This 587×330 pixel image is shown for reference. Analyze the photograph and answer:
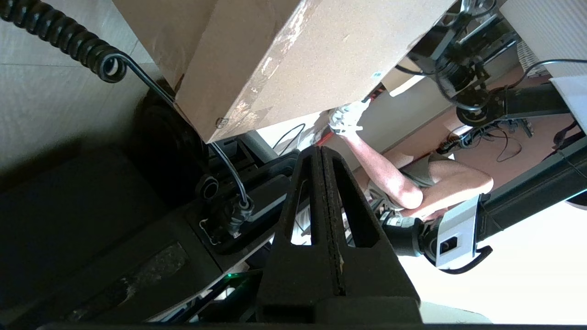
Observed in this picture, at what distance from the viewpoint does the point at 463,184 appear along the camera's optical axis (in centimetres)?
120.5

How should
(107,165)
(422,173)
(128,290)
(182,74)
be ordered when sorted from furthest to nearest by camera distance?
1. (422,173)
2. (107,165)
3. (128,290)
4. (182,74)

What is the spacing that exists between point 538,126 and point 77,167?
1797mm

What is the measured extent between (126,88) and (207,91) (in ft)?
0.83

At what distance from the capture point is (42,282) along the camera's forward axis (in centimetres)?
28.7

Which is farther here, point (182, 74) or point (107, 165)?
point (107, 165)

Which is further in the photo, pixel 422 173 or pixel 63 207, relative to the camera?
pixel 422 173

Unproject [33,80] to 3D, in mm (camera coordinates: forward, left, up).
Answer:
(290, 249, 86)

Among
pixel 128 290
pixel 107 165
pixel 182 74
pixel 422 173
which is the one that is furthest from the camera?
pixel 422 173

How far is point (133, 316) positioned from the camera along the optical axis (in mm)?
274

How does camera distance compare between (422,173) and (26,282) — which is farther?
(422,173)

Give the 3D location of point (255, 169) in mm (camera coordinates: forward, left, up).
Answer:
(382, 46, 0)

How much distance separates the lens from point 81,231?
0.31 m

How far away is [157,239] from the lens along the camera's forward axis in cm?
28.1

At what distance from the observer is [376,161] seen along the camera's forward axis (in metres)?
1.12

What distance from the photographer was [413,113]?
4.131 ft

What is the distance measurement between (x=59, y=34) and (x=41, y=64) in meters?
0.15

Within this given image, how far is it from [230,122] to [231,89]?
29 mm

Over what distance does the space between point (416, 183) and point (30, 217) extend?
132.5 cm

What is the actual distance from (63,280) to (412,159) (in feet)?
4.46

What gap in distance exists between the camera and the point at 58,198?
0.33 m

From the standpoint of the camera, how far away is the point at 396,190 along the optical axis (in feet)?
3.86

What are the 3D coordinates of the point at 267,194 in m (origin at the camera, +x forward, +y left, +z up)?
(0.347, 0.028, -0.029)
